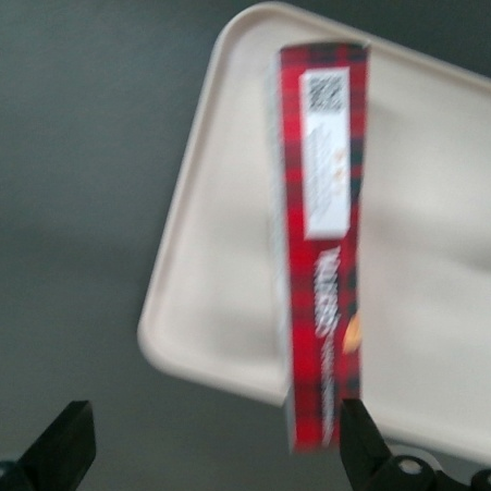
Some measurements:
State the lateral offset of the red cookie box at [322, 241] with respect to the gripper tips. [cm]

About 5.4 cm right.

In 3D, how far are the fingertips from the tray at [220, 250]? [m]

Estimated at 0.166 m.

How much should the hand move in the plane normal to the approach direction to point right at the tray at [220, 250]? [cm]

It's 0.5 cm left and 3.8 cm up.

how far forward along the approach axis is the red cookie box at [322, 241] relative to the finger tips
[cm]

About 6.9 cm along the axis.

